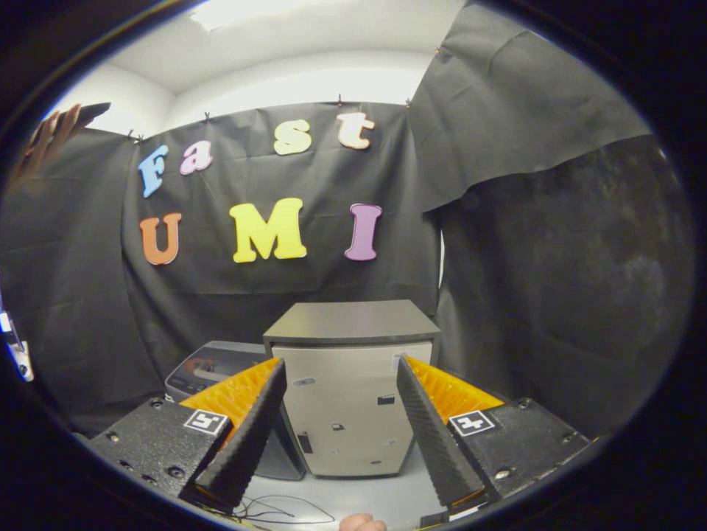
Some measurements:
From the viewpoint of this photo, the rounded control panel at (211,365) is 27 in away.
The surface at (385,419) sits 18 in from the camera.
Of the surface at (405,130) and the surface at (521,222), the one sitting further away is the surface at (405,130).
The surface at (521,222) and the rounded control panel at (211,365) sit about 44 in from each other.
